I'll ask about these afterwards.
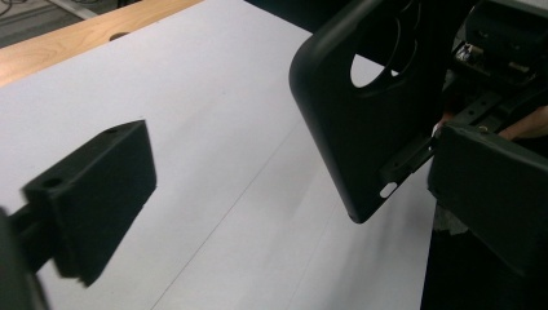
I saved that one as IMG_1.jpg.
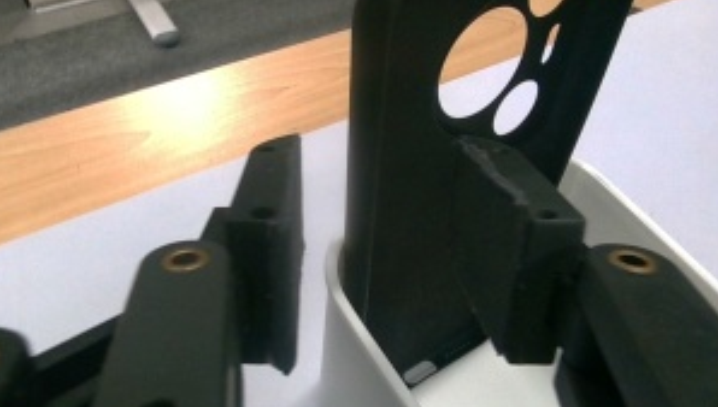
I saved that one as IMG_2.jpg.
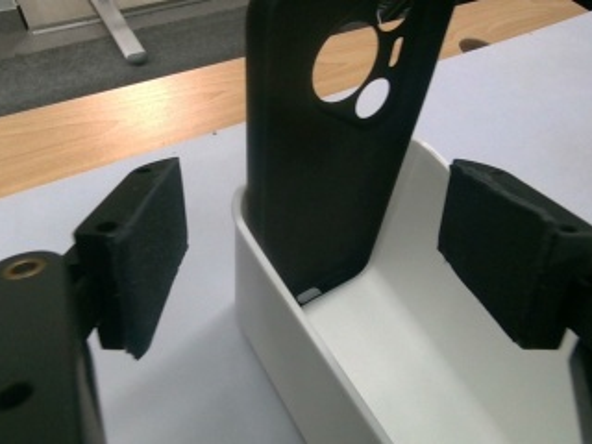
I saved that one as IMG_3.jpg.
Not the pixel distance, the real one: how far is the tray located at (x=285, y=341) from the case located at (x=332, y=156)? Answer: 2.9 inches.
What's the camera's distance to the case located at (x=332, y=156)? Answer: 6.2 inches.
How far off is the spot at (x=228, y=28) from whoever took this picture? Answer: 61.5 inches.
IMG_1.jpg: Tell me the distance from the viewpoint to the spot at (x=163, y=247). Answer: 9.7 inches.
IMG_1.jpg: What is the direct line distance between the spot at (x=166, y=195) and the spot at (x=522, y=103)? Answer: 11.5 inches.
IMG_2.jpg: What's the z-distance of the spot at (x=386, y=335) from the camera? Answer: 6.9 inches.
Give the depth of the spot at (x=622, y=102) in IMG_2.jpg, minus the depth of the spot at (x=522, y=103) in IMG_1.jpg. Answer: 6.9 inches.
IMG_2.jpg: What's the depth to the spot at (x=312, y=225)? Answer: 10.0 inches.
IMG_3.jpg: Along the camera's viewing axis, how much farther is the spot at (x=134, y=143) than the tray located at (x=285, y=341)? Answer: 6.2 inches.
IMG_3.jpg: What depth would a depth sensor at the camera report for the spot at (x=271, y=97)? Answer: 4.8 inches.
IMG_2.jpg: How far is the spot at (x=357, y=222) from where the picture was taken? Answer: 4.9 inches.
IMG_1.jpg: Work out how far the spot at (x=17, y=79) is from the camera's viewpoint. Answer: 14.1 inches.
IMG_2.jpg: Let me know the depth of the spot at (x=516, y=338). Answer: 3.5 inches.
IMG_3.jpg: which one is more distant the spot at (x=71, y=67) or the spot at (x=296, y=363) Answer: The spot at (x=71, y=67).
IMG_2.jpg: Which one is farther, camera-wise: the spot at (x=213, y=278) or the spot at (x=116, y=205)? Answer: The spot at (x=116, y=205).
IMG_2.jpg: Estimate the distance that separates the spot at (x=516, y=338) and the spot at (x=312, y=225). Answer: 6.8 inches.
